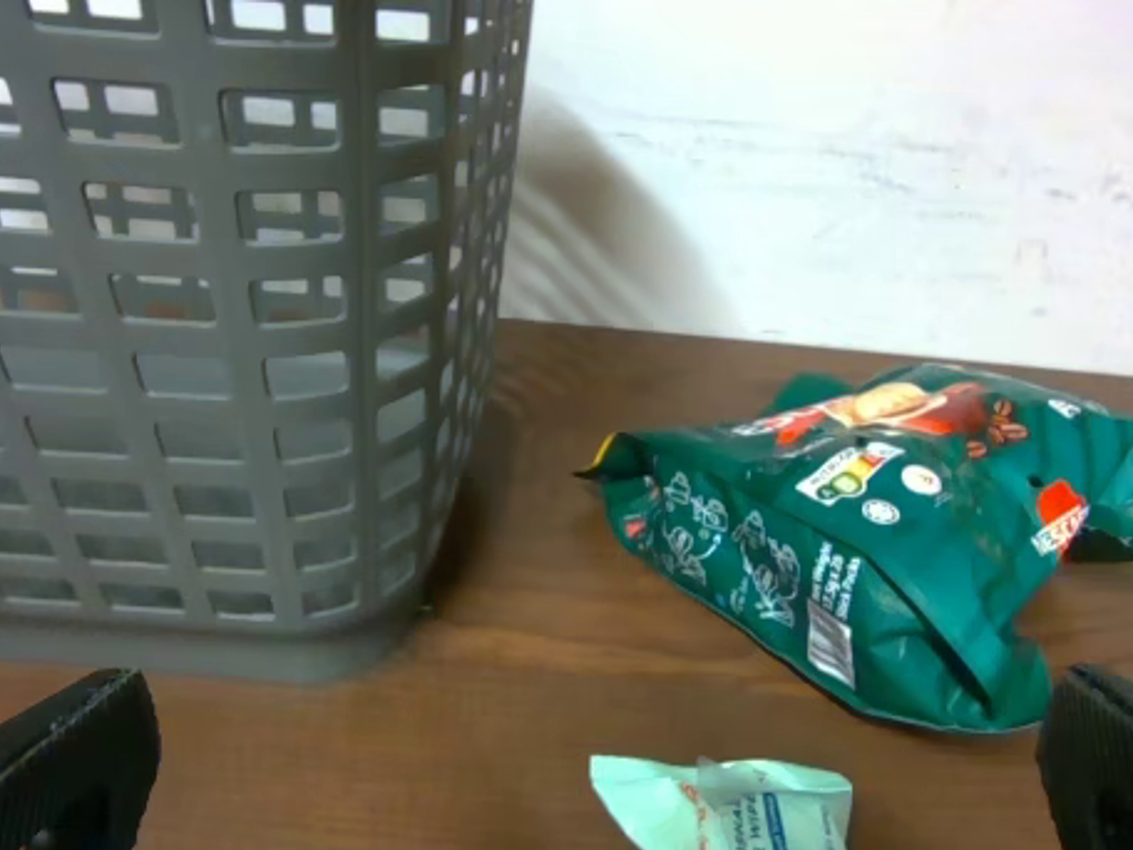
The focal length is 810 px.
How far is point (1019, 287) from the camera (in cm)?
58.6
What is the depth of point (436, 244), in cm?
22.9
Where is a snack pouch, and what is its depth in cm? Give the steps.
Location: (739, 823)
Edge pixels: (620, 824), (846, 831)
Span in pixels = sqrt((846 - 620)^2 + (831 - 824)^2) = 226 px
Physical span ≈ 6.8 cm
Distance from the camera = focal length * physical span / span in pixels = 810 * 6.8 / 226 = 24.4 cm
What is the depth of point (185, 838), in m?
0.254
